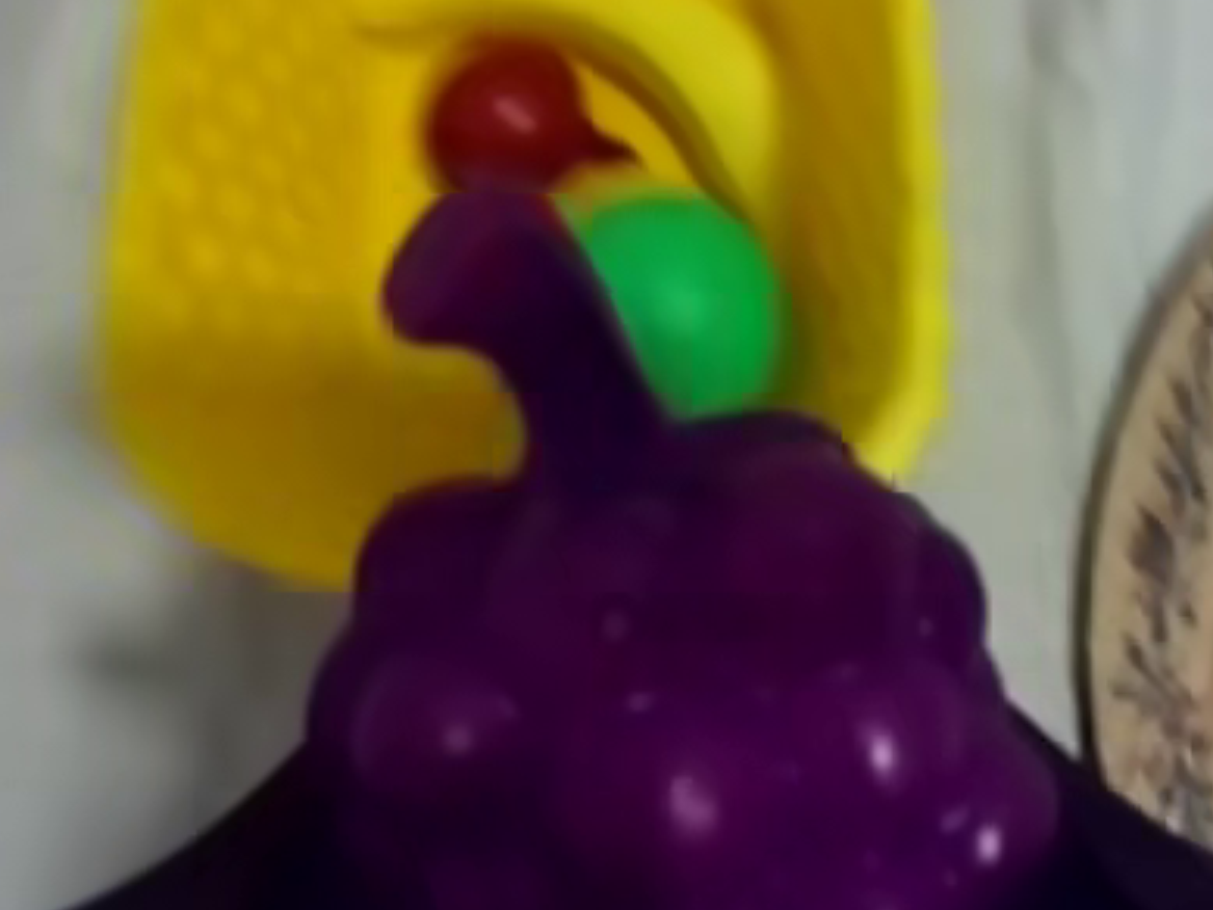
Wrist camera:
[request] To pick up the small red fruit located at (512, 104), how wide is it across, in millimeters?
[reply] About 53 millimeters.
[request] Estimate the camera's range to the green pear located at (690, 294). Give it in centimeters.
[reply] It's about 32.3 centimeters away.
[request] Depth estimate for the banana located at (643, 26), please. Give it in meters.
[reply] I'd say 0.372 meters.
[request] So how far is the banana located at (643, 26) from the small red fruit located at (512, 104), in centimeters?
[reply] Somewhere around 5.2 centimeters.
